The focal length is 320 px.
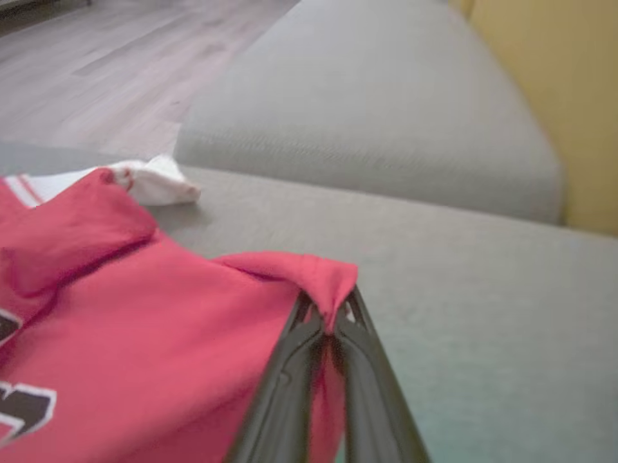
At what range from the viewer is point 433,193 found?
40.3 cm

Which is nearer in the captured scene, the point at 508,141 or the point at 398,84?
the point at 508,141

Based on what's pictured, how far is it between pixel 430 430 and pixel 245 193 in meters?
0.221

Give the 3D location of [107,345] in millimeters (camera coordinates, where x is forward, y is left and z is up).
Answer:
(137, 88, -50)

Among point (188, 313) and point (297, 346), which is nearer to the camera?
point (297, 346)

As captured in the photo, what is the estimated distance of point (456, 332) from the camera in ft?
0.572

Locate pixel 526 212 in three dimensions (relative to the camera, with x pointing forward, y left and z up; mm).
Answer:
(404, -286, 25)

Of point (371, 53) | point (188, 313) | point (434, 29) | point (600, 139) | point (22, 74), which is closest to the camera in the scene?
point (188, 313)

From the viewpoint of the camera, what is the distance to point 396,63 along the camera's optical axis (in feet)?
1.820

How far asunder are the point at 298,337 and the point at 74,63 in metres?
1.990

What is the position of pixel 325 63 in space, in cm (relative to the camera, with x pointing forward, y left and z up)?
(54.0, -2.7, 27.4)

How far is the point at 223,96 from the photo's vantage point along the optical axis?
1.585ft

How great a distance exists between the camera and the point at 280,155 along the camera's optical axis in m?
0.419

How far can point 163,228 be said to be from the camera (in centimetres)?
23.5

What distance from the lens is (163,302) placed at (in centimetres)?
14.6

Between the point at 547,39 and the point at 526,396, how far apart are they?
26.88 inches

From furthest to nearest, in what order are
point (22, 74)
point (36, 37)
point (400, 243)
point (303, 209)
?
point (36, 37)
point (22, 74)
point (303, 209)
point (400, 243)

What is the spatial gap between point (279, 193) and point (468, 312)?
179 mm

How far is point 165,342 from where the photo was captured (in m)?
0.131

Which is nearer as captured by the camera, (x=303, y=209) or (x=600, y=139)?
(x=303, y=209)

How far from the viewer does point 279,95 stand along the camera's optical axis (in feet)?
1.536

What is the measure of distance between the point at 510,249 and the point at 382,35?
61.6cm

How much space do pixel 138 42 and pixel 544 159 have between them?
2060 millimetres
